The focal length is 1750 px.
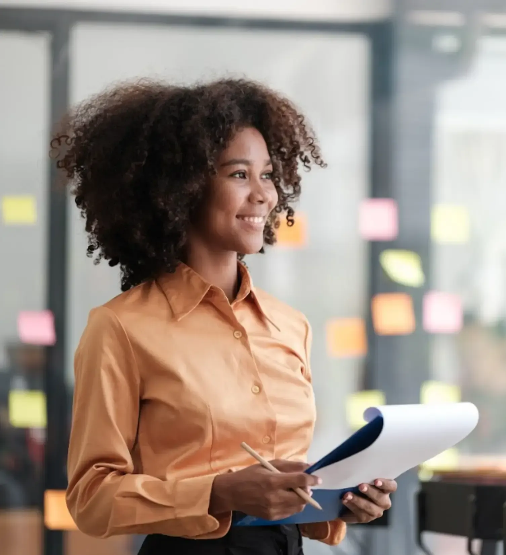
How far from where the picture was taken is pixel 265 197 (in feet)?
10.7

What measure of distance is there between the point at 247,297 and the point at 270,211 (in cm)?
21

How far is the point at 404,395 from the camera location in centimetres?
771

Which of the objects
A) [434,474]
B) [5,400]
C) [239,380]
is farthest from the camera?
[5,400]

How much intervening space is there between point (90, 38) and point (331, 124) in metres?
1.13

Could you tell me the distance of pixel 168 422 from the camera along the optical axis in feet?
9.81

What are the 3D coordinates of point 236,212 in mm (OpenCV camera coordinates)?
(-31, -120, 3242)

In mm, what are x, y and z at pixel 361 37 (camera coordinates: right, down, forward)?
(484, -1066, 7800)

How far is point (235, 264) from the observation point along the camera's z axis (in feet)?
11.3

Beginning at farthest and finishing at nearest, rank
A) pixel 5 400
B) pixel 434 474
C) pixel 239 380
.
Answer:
pixel 5 400, pixel 434 474, pixel 239 380

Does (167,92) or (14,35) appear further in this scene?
(14,35)

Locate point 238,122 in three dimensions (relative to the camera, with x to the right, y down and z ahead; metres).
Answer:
(-0.03, -0.30, 3.35)

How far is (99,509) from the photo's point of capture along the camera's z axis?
114 inches

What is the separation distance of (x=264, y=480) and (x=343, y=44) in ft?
17.3

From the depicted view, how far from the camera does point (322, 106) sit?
7711 millimetres

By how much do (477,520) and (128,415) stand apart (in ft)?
8.76

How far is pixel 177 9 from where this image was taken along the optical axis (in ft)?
24.9

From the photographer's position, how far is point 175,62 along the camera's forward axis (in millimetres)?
7509

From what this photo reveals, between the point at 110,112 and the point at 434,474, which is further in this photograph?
the point at 434,474

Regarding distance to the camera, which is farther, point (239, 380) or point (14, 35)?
point (14, 35)

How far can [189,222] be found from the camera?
11.0 ft

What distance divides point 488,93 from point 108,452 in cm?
533

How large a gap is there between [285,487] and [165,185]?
78 cm
